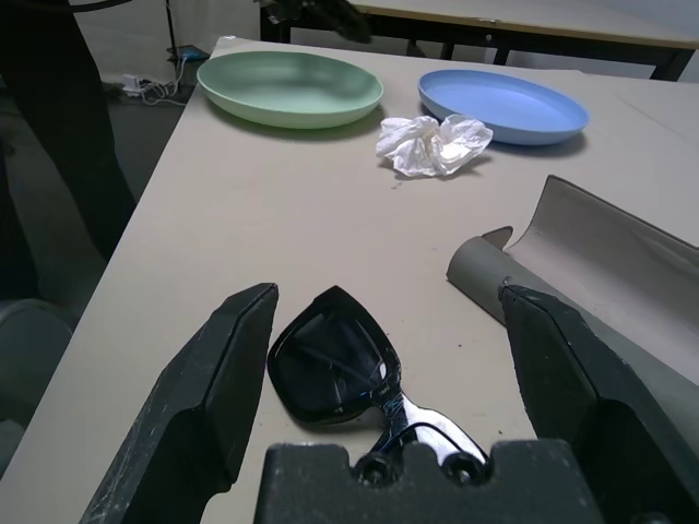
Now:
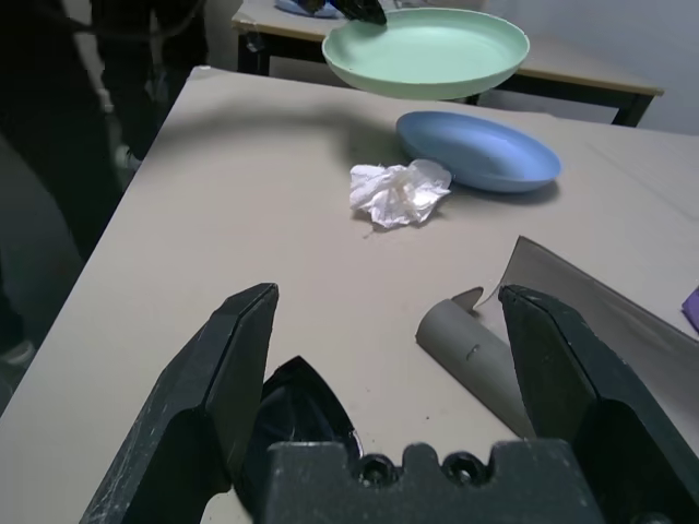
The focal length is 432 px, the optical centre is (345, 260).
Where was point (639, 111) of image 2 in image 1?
[679, 67]
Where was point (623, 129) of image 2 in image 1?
[658, 83]
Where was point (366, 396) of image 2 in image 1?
[400, 325]
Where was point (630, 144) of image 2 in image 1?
[666, 96]
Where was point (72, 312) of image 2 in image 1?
[123, 254]
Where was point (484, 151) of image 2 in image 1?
[510, 106]
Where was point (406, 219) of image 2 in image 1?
[432, 172]
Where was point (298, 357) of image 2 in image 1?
[335, 286]
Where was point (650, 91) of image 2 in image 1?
[690, 45]
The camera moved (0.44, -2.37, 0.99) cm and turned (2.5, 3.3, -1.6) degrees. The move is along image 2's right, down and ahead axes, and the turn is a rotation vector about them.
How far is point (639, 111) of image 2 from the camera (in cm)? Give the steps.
Same point in image 1: (679, 67)
Lens distortion: small
Without the rotation = (679, 67) rotated by (-2.5, -3.3, 1.6) degrees = (640, 105)
Parallax in y = 105 − 111 = -6 px, too small to triangulate
Estimated depth ≈ 123.6 cm
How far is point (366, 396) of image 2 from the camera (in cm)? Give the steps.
Same point in image 1: (400, 325)
Lens distortion: small
Without the rotation = (400, 325) rotated by (-2.5, -3.3, 1.6) degrees = (373, 345)
Parallax in y = 345 − 396 = -51 px
Pixels from centre = 345 − 260 = 85 px
Depth = (focal length × move down − pixels from centre × move ahead) ÷ parallax = (432 × (-2.37) − 85 × 0.99) ÷ (-51) = (-1023.84 − 84.15) ÷ (-51) = -1107.99 ÷ (-51) = 21.7 cm
